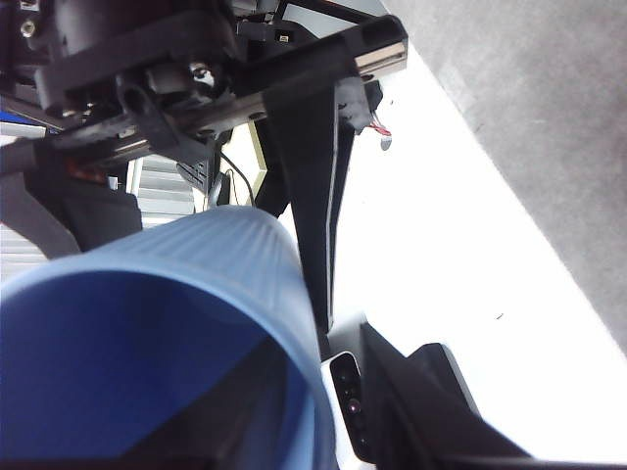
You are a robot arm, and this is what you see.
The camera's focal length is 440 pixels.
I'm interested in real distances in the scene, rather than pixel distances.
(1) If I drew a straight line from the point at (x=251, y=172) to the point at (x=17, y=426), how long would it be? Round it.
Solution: 69 centimeters
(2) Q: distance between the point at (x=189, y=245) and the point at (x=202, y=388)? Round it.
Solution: 7 centimeters
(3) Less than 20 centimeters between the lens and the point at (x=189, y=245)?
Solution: yes
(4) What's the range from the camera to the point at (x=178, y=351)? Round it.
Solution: 15 centimeters
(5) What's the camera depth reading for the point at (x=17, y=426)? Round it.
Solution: 10 centimeters
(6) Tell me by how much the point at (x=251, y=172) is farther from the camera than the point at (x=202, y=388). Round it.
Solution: 62 centimeters
